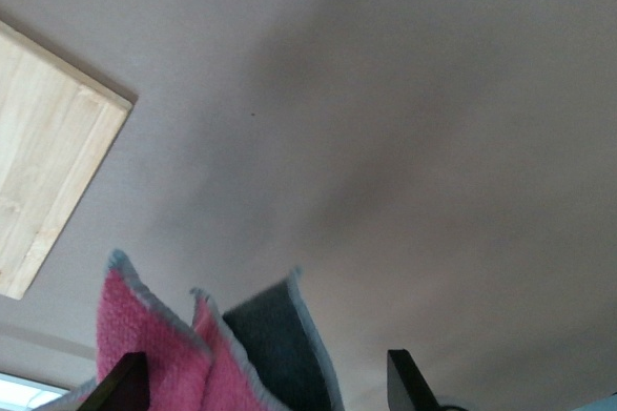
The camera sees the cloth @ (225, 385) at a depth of 0.16 m.
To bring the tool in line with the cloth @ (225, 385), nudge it left.
